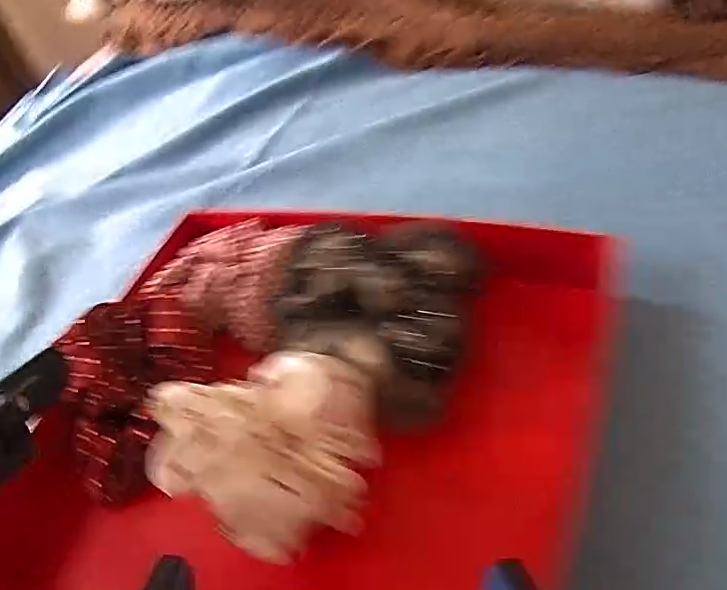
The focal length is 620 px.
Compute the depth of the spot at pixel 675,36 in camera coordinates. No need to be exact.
That's 15 in.

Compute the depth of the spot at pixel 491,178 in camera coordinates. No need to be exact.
That's 14 in.

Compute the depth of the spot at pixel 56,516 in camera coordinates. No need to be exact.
That's 10 in.

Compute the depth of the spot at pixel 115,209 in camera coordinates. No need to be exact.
That's 17 in.

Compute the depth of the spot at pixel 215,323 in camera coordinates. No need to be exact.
That's 11 in.

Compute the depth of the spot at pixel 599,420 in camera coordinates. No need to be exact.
That's 9 in.

